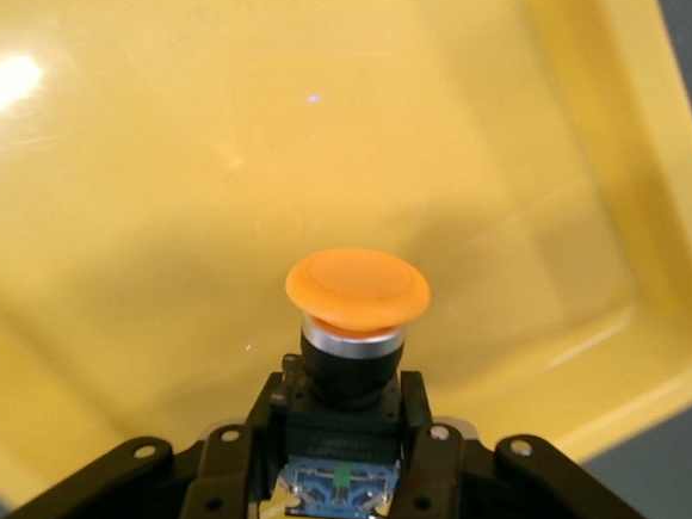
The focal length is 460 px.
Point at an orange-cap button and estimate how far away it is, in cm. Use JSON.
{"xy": [358, 290], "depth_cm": 12.4}
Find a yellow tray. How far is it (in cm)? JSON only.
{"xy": [204, 121], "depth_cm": 15.5}
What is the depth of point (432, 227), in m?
0.174
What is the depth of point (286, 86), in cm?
15.4
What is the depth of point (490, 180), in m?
0.170
